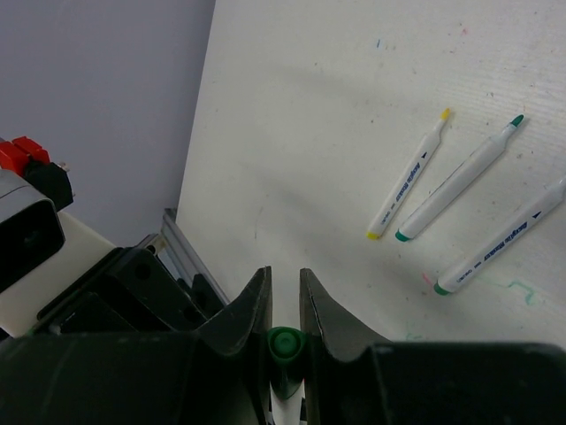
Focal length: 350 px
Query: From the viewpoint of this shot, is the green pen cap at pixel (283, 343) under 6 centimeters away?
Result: no
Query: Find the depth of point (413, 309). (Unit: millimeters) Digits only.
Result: 261
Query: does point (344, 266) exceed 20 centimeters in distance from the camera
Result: yes
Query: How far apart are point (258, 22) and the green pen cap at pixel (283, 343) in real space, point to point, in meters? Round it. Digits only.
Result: 0.44
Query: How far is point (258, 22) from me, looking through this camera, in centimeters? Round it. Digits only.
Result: 43
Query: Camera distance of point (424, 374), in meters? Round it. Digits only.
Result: 0.03
